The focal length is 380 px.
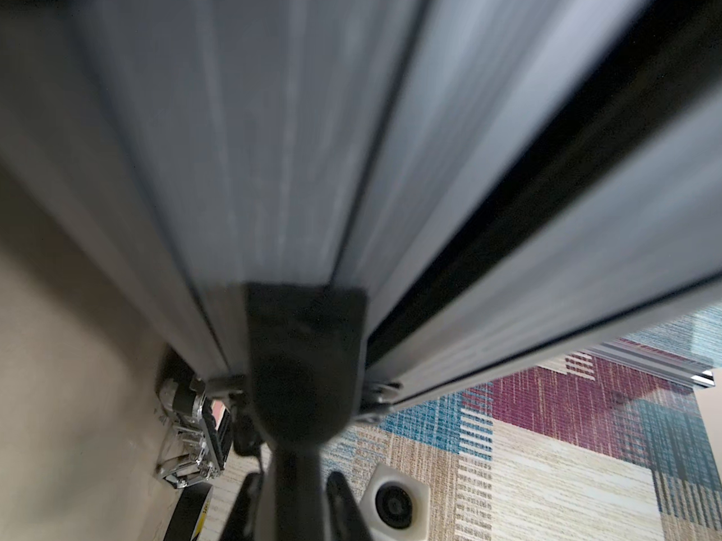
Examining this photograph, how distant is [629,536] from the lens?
0.713m

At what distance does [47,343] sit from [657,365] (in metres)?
1.029

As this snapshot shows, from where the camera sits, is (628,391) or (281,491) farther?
(628,391)

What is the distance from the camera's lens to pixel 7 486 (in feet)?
0.377

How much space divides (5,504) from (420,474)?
2.220 ft

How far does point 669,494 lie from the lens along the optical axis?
762mm

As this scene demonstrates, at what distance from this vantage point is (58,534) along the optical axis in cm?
16.1

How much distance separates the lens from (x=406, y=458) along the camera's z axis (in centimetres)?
70.5

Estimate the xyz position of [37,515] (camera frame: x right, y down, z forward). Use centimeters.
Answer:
(-13.7, 9.8, 13.8)

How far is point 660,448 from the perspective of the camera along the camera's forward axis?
2.631 feet

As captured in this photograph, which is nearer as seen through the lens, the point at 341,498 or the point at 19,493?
the point at 341,498

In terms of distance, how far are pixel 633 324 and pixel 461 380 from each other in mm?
37

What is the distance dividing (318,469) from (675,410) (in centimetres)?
101.8

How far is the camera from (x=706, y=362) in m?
0.854

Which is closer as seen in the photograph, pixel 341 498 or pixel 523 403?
pixel 341 498

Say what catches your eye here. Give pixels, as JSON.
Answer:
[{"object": "grey case", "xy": [241, 152]}]

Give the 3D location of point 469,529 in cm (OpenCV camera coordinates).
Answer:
(17.7, 41.2, 67.5)

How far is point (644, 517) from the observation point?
73.4cm
